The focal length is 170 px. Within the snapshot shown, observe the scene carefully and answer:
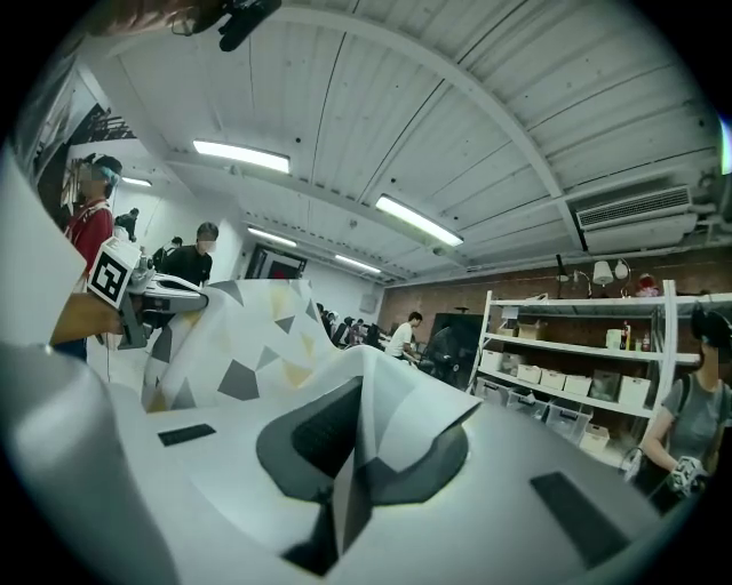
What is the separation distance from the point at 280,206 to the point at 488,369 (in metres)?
4.207

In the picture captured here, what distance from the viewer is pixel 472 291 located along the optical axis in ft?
9.525

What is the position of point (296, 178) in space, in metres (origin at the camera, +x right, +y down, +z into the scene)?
(-0.986, -1.582, 2.043)

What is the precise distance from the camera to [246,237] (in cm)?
409.4

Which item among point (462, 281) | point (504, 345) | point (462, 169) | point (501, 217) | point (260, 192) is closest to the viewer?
point (462, 169)

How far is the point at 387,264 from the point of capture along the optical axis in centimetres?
464.4

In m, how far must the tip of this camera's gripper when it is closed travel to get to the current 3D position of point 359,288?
5.446

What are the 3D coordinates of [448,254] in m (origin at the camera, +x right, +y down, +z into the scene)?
(1.459, -0.690, 2.900)

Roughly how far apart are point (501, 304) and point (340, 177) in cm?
255.1

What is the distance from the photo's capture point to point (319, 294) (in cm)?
514.3

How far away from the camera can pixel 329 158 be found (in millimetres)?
1632

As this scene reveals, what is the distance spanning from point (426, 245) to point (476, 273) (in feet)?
3.786

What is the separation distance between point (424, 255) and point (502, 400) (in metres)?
2.975

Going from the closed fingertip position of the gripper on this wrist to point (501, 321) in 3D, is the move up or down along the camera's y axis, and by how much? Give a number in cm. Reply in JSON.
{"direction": "down", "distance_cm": 38.3}

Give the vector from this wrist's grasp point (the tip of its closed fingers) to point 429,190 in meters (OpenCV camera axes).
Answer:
(0.729, -1.254, 1.680)

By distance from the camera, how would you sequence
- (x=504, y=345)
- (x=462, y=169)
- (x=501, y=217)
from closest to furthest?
(x=462, y=169) → (x=501, y=217) → (x=504, y=345)

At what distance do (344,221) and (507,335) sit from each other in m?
3.105

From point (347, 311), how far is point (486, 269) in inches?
156.75

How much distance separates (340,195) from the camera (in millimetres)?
2266

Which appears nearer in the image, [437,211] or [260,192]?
[437,211]

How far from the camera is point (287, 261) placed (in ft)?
18.176

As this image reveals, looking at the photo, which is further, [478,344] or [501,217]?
[478,344]

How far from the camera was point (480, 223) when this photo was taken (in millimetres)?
2013

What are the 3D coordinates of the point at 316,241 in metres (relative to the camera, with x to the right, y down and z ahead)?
(-1.259, -1.244, 4.025)

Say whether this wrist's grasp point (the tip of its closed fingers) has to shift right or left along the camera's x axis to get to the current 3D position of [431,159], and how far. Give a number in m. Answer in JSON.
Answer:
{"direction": "right", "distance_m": 0.624}

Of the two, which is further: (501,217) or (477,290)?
(477,290)

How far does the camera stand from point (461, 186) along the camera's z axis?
5.150 feet
